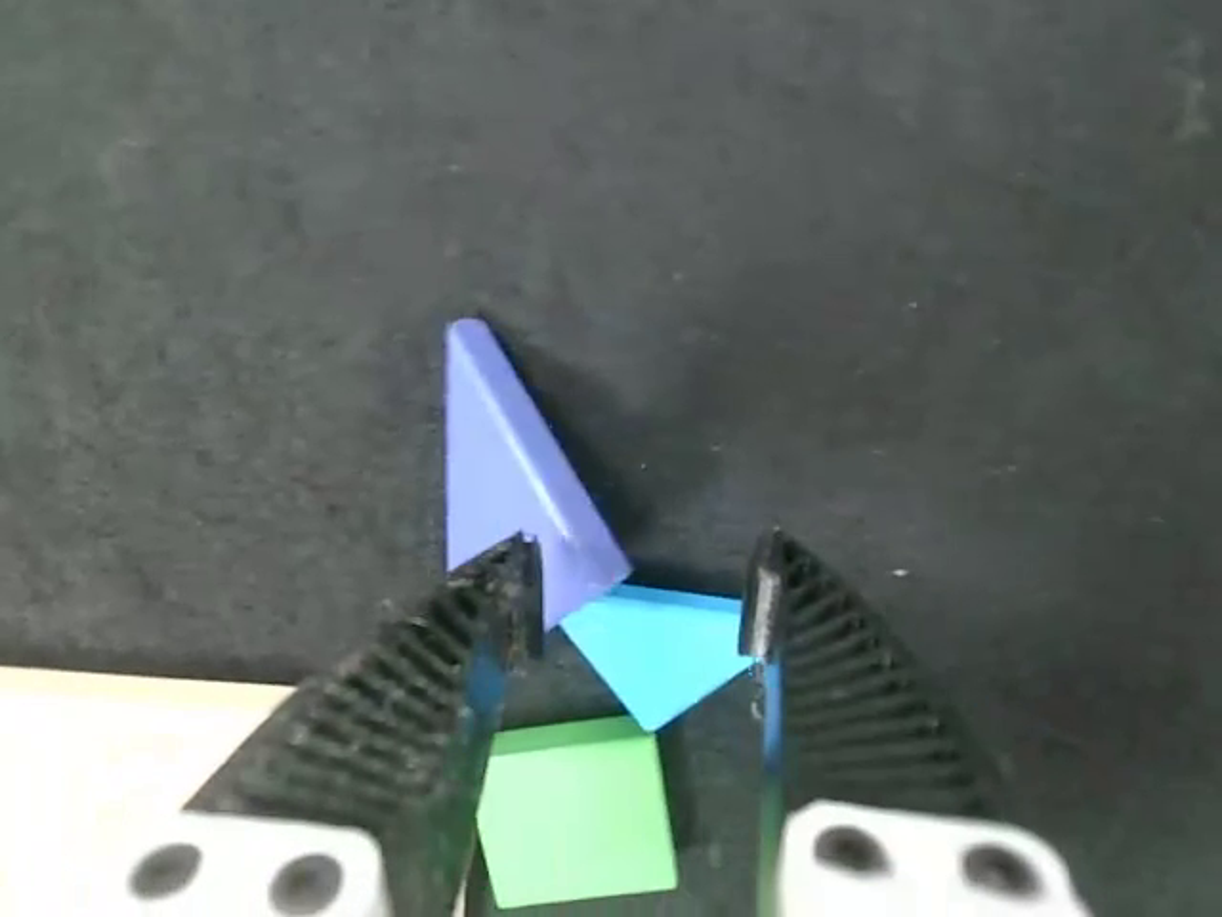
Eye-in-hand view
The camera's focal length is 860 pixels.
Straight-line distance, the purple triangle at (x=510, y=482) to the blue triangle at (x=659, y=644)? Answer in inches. 1.6 in
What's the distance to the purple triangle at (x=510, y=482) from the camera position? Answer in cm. 14.5 cm
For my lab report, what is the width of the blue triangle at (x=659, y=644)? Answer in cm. 2.6 cm
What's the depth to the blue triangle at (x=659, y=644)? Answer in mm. 155 mm
